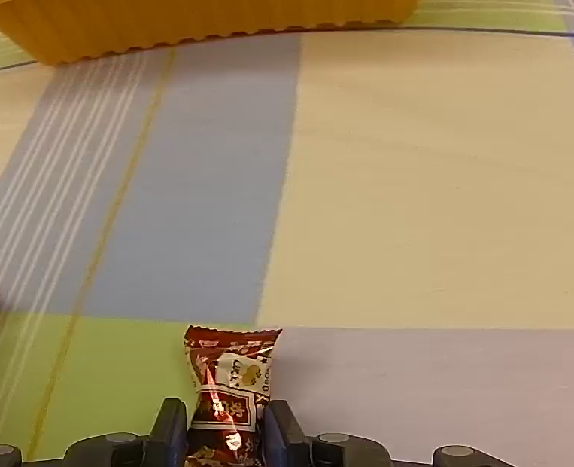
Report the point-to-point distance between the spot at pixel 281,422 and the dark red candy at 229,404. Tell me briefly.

About 28 mm.

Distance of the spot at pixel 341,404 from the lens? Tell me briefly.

Maybe 173 mm.

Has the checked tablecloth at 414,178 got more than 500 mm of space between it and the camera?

no

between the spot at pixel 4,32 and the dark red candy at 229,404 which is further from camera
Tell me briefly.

Looks like the spot at pixel 4,32.

